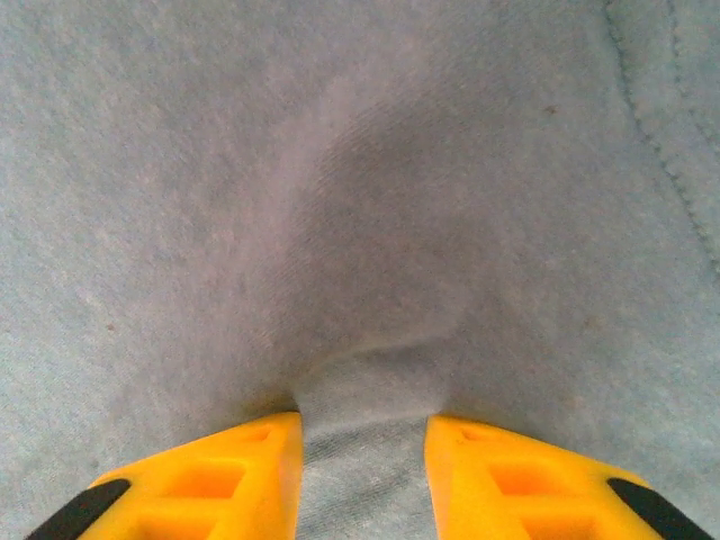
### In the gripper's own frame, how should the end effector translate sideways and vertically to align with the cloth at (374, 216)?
0.1 cm right; 4.6 cm up.

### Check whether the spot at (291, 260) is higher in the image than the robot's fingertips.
Yes.

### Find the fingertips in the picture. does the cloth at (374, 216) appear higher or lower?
Higher.

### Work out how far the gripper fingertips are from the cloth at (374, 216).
About 4.6 cm.

